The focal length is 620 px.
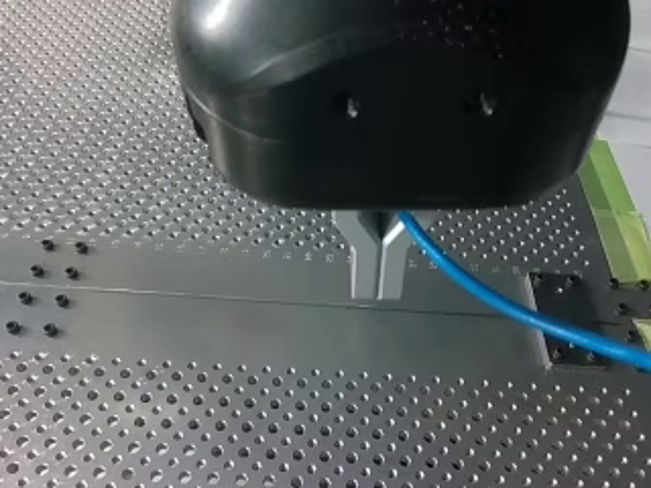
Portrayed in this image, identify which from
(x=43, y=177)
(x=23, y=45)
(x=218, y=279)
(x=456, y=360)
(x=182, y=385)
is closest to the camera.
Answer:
(x=182, y=385)

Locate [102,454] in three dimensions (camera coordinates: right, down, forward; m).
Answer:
(-0.160, 0.151, 0.442)

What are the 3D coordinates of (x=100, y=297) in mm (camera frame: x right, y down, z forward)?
(-193, 46, 533)

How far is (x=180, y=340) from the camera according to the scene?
1.675ft

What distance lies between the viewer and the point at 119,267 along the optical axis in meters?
0.556

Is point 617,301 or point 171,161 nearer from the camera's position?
point 617,301

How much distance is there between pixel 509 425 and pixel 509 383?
0.039m

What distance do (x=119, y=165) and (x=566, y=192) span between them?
1.556ft

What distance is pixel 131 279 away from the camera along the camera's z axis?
54.8 centimetres

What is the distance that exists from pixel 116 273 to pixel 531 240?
1.305 ft

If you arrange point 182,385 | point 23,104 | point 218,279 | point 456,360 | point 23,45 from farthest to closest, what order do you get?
1. point 23,45
2. point 23,104
3. point 218,279
4. point 456,360
5. point 182,385

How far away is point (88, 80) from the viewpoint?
28.97 inches

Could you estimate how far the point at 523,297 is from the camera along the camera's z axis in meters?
0.567

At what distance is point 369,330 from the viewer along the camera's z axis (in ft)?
1.742

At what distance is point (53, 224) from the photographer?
0.584 metres

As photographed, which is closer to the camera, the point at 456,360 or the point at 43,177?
the point at 456,360

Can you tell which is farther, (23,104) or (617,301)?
(23,104)

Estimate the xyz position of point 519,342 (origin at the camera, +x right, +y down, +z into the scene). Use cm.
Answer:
(16.9, 8.6, 53.5)

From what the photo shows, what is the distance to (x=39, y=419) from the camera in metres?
0.456

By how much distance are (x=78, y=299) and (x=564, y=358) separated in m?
0.416

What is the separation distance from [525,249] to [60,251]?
44.0 cm

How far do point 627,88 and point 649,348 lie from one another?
0.426 m

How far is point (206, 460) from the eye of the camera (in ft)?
1.463
